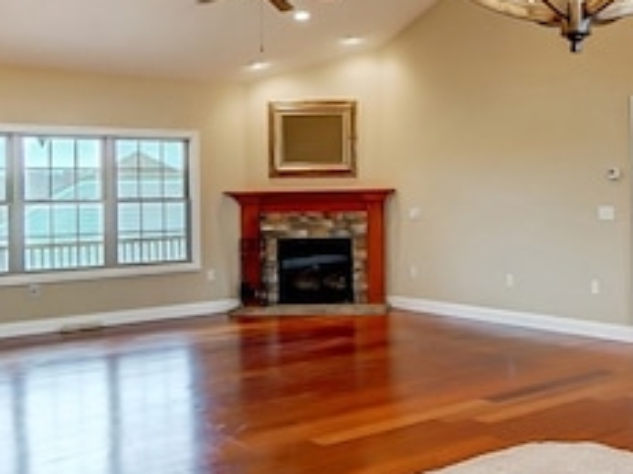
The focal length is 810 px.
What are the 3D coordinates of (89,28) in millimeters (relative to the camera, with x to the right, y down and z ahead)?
(-1924, -1863, 7751)

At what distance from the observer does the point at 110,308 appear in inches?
361

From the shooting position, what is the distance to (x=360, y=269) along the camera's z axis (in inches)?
370

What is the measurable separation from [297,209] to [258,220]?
474mm

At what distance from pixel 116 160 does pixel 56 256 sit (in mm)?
1147

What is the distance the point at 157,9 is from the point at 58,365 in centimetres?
305

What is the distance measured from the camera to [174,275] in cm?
955

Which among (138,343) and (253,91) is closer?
(138,343)

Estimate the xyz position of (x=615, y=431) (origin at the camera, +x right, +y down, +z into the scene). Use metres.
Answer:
(1.58, 1.03, 4.11)

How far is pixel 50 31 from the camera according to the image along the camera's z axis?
7.75 metres

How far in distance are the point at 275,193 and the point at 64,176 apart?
2.10 m

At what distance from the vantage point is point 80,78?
29.4 ft

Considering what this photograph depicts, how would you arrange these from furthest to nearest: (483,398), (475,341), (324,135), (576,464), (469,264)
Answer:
(324,135), (469,264), (475,341), (483,398), (576,464)

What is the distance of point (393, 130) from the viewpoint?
357 inches

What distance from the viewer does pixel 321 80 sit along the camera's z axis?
9.69 metres

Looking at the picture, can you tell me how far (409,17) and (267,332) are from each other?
3.53 m

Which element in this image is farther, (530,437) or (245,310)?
(245,310)

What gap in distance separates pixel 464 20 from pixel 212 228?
3.76m

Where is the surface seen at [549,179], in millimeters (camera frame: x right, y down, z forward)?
(2126, -524, 7135)

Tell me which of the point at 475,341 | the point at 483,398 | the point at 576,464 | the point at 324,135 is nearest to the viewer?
the point at 576,464

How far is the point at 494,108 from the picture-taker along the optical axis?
7690 mm

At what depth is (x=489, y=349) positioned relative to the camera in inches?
257

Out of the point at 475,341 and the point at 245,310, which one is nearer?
the point at 475,341
